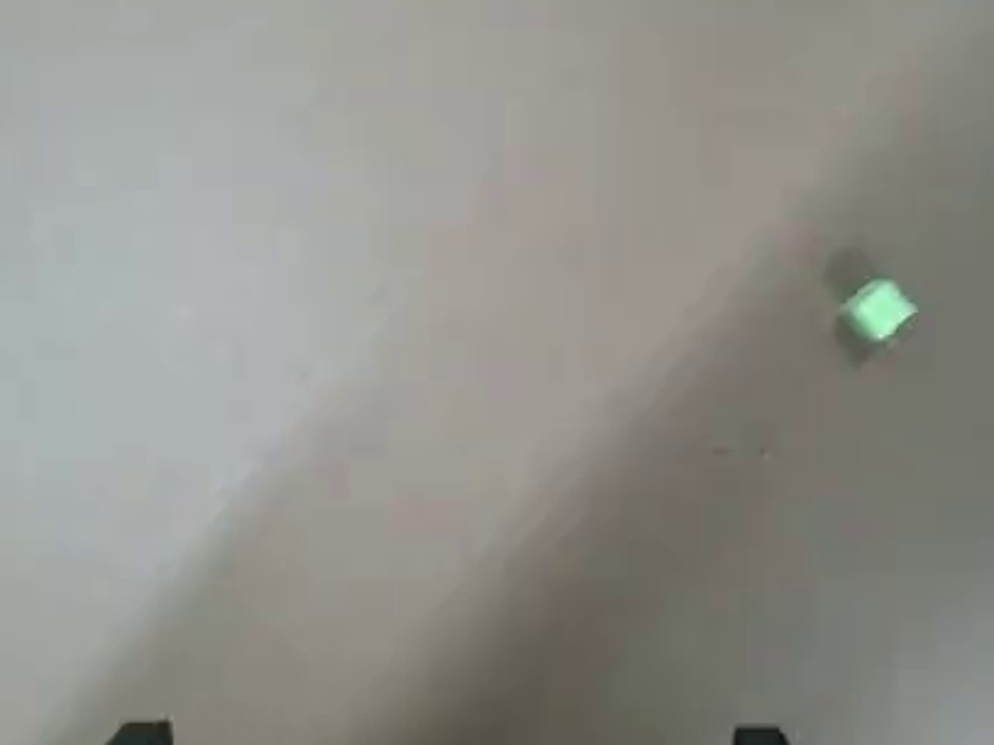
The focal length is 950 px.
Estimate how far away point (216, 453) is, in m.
0.487
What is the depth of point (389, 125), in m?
0.457
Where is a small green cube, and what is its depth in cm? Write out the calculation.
Location: (877, 311)
Edge pixels: (856, 333), (900, 288)
Apparent size = √((900 - 856)² + (333 - 288)²) = 63 px
True size ≈ 2.9 cm
Depth = focal length · true size / apparent size = 950 · 2.9 / 63 = 43.7 cm
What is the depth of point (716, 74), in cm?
45.0
